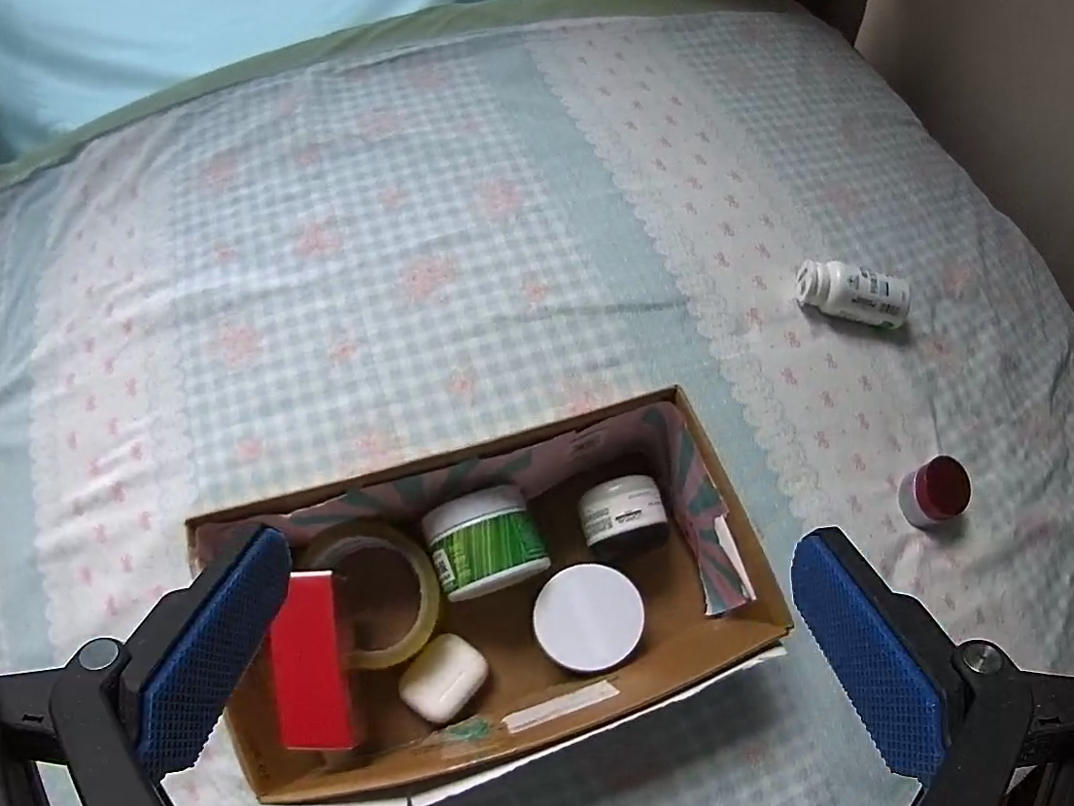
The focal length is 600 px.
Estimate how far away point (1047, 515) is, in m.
0.412
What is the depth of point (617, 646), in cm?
33.6
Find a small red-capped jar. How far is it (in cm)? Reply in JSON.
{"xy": [933, 494], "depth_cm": 39.8}
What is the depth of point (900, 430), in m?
0.463
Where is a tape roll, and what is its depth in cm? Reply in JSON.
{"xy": [387, 590], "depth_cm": 37.6}
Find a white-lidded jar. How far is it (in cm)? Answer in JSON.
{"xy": [588, 617], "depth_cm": 34.4}
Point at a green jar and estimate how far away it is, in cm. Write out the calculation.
Pixel: (486, 541)
Opposite edges: (432, 561), (534, 523)
Size in the image = sqrt((534 - 432)^2 + (561 - 523)^2) = 109 px
Actual size: about 6.7 cm
Distance = focal length * actual size / size in the image = 600 * 6.7 / 109 = 36.9 cm
